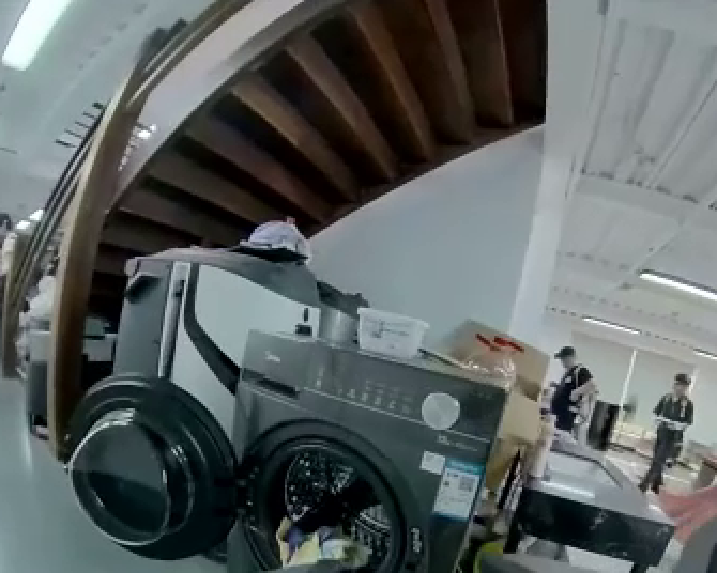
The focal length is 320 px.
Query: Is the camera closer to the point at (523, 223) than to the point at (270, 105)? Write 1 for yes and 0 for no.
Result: 0
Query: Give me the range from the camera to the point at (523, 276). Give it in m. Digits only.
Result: 1.90
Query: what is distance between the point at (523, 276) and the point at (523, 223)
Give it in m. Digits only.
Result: 0.35
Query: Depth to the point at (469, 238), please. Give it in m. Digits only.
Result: 2.06
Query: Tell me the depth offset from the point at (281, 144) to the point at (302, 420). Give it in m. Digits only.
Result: -1.19
